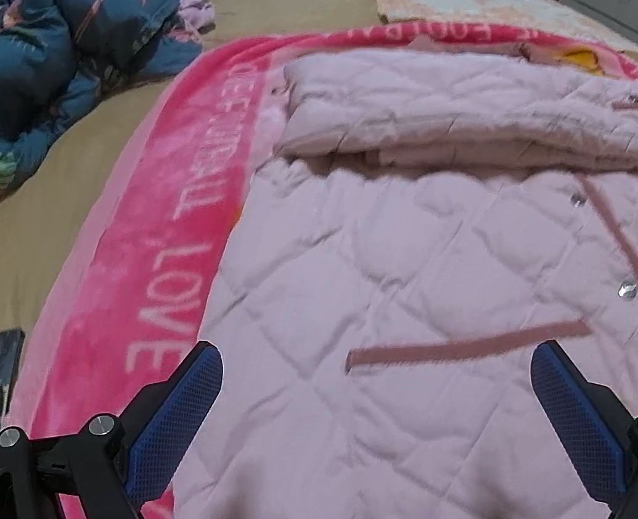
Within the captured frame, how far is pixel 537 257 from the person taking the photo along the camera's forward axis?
0.226m

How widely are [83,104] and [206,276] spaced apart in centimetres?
57.6

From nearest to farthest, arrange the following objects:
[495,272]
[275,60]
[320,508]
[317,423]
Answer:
1. [320,508]
2. [317,423]
3. [495,272]
4. [275,60]

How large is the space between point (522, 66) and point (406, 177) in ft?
0.692

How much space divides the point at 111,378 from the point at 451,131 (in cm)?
32.3

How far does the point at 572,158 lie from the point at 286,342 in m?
0.296

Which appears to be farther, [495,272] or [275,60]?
[275,60]

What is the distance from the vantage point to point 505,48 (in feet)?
1.610

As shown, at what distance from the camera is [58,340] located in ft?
0.880

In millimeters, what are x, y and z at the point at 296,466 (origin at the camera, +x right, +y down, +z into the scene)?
(-14, 99, 163)

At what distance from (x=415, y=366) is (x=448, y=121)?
0.653 feet

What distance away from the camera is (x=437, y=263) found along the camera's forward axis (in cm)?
23.6

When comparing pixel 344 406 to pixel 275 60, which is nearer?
pixel 344 406

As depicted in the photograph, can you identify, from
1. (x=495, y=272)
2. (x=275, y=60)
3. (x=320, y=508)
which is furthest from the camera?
(x=275, y=60)

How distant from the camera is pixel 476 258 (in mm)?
234

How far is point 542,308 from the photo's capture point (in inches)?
7.76

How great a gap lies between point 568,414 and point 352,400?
4.67 inches

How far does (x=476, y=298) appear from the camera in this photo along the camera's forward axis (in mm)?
212

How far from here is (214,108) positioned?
0.498 metres

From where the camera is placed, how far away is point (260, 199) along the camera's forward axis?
30.3cm

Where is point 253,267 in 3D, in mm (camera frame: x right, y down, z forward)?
(-44, 5, 251)

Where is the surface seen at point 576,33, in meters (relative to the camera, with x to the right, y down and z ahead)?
(0.640, -0.586, 0.678)
